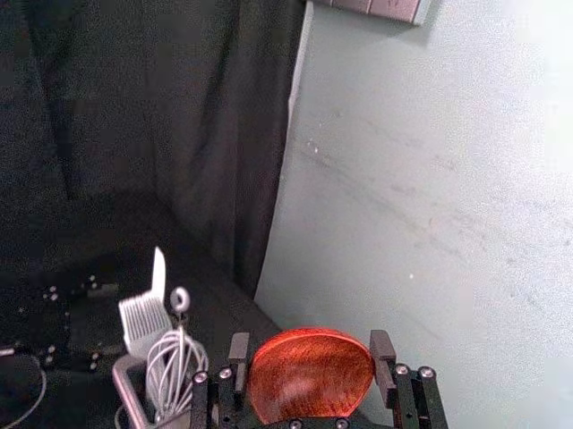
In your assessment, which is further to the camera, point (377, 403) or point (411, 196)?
point (377, 403)

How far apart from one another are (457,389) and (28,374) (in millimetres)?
737

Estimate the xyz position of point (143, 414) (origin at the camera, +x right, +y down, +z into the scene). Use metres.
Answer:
(-0.113, 0.158, 0.277)

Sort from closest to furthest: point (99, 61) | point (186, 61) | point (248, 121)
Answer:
1. point (99, 61)
2. point (186, 61)
3. point (248, 121)

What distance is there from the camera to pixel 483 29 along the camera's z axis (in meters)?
0.53

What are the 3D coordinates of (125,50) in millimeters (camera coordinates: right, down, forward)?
(-302, -312, 660)

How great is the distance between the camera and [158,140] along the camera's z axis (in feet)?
2.62

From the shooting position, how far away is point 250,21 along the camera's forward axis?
714 millimetres

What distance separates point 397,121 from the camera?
2.194ft

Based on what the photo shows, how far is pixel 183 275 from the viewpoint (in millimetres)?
652

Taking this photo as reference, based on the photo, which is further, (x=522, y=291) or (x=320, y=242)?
(x=320, y=242)

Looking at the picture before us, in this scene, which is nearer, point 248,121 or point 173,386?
point 173,386

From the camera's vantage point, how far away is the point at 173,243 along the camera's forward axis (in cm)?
72.3

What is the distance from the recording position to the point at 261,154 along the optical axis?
0.87 metres

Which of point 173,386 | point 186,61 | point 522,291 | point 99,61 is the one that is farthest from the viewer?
point 186,61

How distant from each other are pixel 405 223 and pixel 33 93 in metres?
0.73

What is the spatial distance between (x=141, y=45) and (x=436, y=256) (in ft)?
2.28

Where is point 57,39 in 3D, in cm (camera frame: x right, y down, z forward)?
(-39.0, -30.1, 59.7)

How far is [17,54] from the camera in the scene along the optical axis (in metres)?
0.57

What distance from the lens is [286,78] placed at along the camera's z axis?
79.1cm

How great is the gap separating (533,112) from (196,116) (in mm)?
635

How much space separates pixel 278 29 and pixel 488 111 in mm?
442

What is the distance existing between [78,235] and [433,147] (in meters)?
0.69
